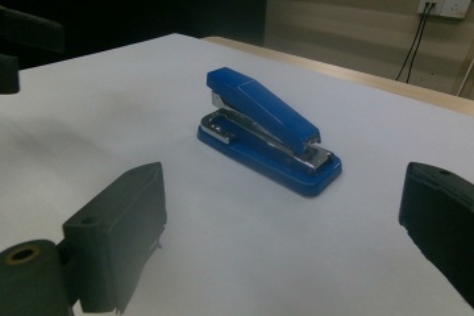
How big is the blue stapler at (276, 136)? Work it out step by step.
Physical size ≈ 13.0 cm
Opposite edges: (212, 102), (340, 170)
Size in the image = √((340 − 212)² + (170 − 102)²) = 145 px
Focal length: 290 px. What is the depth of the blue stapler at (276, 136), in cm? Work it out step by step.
Distance from the camera = focal length × physical size ÷ size in the image = 290 × 13.0 ÷ 145 = 26.0 cm
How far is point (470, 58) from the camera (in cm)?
117.1
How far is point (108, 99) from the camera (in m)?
0.342
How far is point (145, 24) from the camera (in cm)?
88.3
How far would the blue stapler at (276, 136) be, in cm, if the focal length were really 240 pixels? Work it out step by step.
Distance from the camera = focal length × physical size ÷ size in the image = 240 × 13.0 ÷ 145 = 21.5 cm
